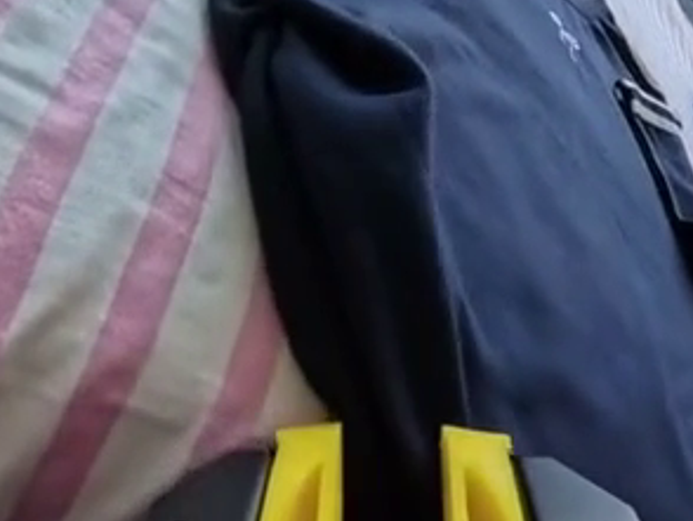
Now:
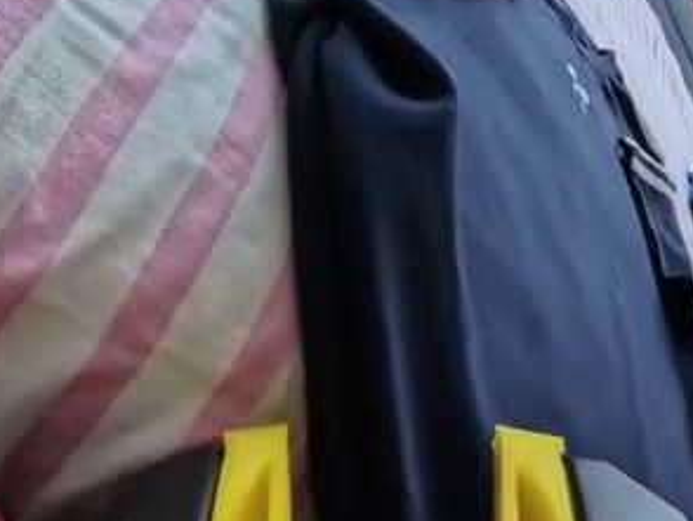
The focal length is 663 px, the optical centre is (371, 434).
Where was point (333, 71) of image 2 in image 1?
[285, 79]
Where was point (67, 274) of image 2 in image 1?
[20, 354]
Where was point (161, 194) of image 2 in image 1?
[107, 252]
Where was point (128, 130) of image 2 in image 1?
[63, 191]
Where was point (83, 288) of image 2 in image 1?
[40, 364]
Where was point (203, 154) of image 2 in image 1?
[147, 200]
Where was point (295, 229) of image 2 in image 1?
[257, 260]
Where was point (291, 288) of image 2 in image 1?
[268, 310]
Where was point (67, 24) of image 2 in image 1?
out of view
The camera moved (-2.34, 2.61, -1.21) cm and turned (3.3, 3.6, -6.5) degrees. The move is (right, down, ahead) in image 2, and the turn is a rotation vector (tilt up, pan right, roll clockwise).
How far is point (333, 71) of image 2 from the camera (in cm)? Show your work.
Same point in image 1: (285, 79)
Lens distortion: too large to triangulate
Estimated depth ≈ 27.8 cm
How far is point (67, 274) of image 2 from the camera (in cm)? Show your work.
Same point in image 1: (20, 354)
Lens distortion: too large to triangulate
Estimated depth ≈ 21.1 cm
